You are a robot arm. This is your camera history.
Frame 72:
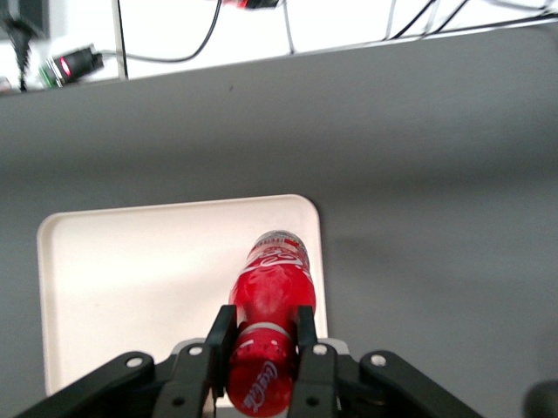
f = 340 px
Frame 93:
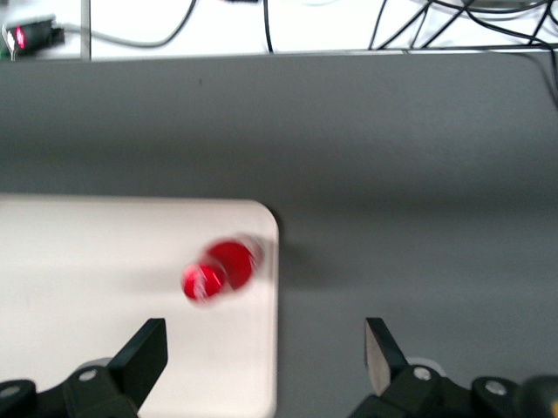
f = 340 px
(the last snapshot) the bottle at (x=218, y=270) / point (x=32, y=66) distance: 36 cm
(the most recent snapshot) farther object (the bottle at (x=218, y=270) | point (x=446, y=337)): point (x=446, y=337)
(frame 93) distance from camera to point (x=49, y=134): 41 cm
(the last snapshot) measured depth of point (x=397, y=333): 40 cm
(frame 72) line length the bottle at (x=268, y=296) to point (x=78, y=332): 42 cm
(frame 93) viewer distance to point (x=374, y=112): 41 cm
